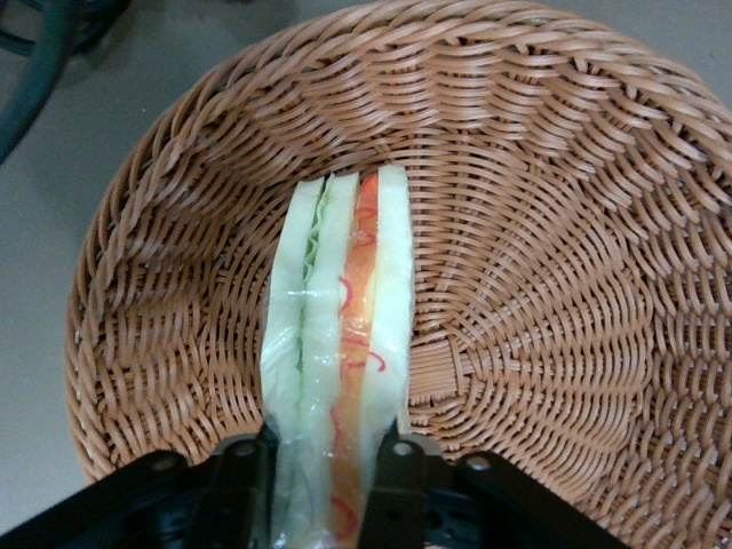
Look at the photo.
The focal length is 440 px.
the depth at the round orange-brown basket at (572, 286)? Use centimetres. Leave out the unit.

19.9

Of the sandwich at (337, 343) and the point at (706, 154), which one is farther from the camera?

point at (706, 154)

From where this photo was taken, how far away is the point at (667, 143)? Use centimetres. Leave out the unit.

16.2

I want to know how far the sandwich at (337, 343) is from the round orange-brown basket at (572, 286). Use centimetres. Leave out the unit.

12.1

hey which is further back, the point at (681, 496) or the point at (318, 41)

point at (681, 496)

Is the point at (52, 37) more distant from the camera than 10 centimetres?

yes

How much distance separates the camera from the point at (414, 148)? Use centimetres. Leave out the unit.

19.7

